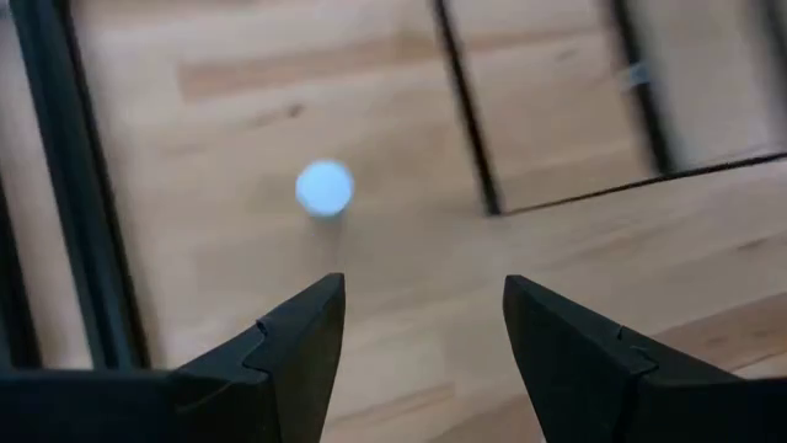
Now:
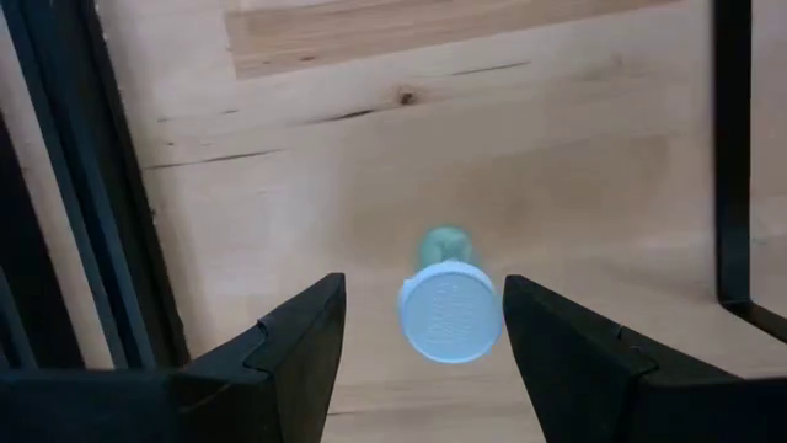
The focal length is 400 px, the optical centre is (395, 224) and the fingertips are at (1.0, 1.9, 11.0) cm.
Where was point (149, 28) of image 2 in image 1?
[120, 72]
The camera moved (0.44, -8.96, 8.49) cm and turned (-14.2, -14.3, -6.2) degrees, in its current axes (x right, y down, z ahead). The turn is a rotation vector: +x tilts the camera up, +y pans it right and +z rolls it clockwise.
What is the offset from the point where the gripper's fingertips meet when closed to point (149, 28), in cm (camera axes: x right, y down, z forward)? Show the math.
Same point in image 1: (120, 72)
Lens distortion: small
With the camera's turn undone = (120, 72) rotated by (14.2, 14.3, 6.2) degrees = (244, -51)
Parallax in x = 244 - 149 = 95 px
Pixels from centre = 244 - 395 = -151 px
Depth = (focal length * move right - pixels from centre * move ahead) / parallax = (400 * 0.44 - (-151) * 8.49) / 95 = (176 - (-1281.99)) / 95 = 1457.99 / 95 = 15.3 cm
Right of the camera ~ -9.5 cm
Down from the camera ~ -7.7 cm
From the fingertips = (right, down, depth) - fingertips = (-9.5, -7.7, 15.3) - (1.0, 1.9, 11.0) = (-10.5, -9.6, 4.3) cm
Between the fingers? no
